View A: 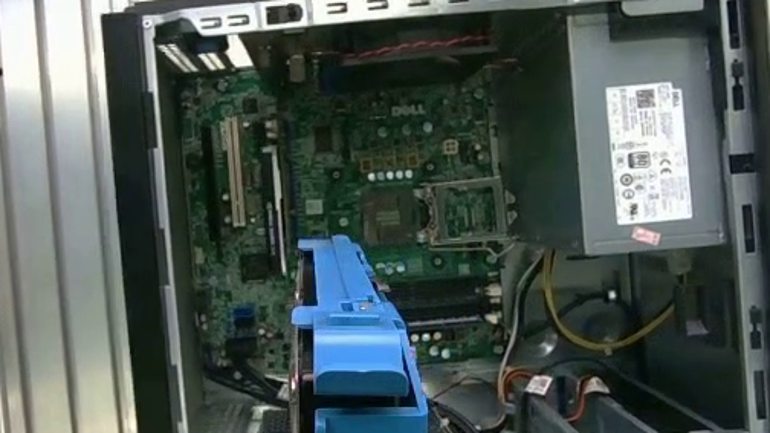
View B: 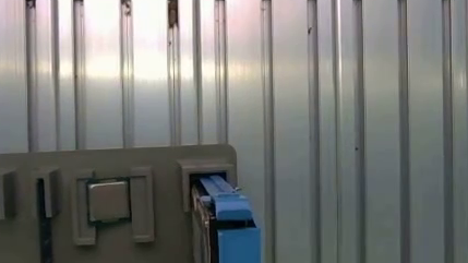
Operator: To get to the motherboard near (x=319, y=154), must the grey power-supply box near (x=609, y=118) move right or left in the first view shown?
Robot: left
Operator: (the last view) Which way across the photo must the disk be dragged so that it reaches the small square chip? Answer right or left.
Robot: left
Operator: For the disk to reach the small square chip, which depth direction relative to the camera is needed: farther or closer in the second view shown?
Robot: farther
